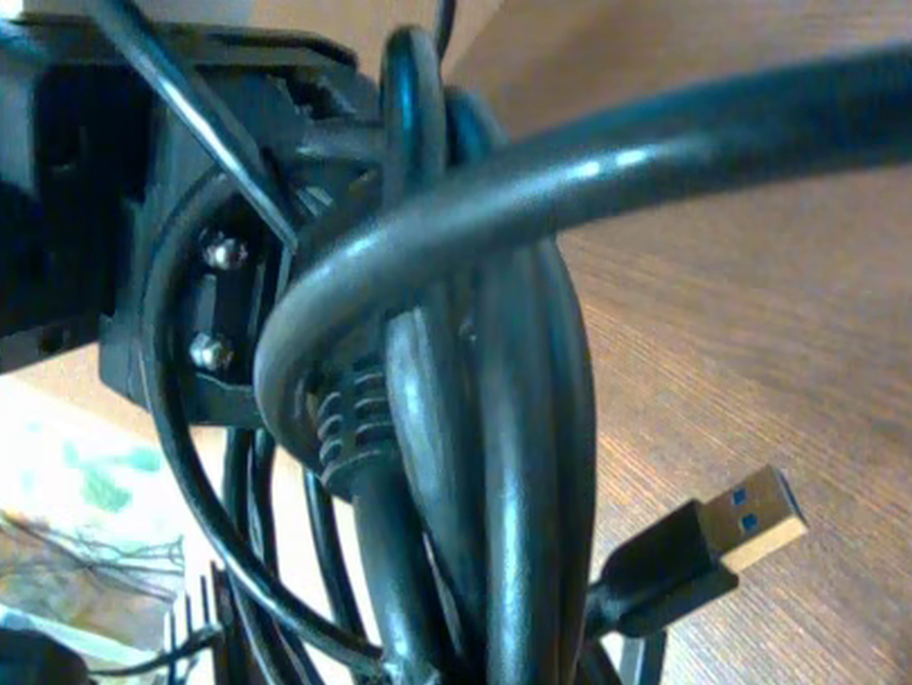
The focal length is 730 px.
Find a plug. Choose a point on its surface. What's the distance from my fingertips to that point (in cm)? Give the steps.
Where the fingertips would meet: pixel (503, 671), depth ~ 9.5 cm
Plug: pixel (674, 566), depth ~ 12.4 cm
Ahead = object depth - fingertip depth = 12.4 - 9.5 = 2.9 cm
Right of the fingertips ~ 2.9 cm
Down from the fingertips ~ -0.7 cm
Straight-line distance = sqrt(ahead**2 + right**2 + down**2) = sqrt(2.9**2 + 2.9**2 + (-0.7)**2) = 4.2 cm
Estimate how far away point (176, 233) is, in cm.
12.3
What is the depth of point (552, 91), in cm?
60.6
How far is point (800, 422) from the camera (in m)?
0.27
